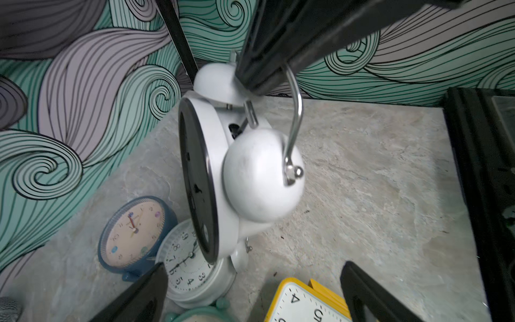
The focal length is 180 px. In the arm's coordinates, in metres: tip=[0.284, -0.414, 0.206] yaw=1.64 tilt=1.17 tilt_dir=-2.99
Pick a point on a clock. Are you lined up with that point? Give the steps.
Clock: at (245, 173)
Spot straight below the gripper: (281, 298)
Error right in the image ≈ 0.002 m
Error up in the image ≈ 0.034 m
Image right, in the arm's axes = (cos(yaw), sin(yaw)) = (cos(1.64), sin(1.64)) = (-0.069, 0.998)
Image up, in the arm's axes = (-sin(yaw), cos(yaw)) = (-0.998, -0.069)
Move = error right * image right + error up * image up = 0.002 * (-0.069, 0.998) + 0.034 * (-0.998, -0.069) = (-0.034, 0.000) m
Goal = tip + move = (0.284, -0.414) + (-0.034, 0.000) = (0.250, -0.414) m
Distance to move = sqrt((-0.034)^2 + 0.000^2) = 0.034 m
Lined up (within 0.02 m)? 0.034 >= 0.02, so no
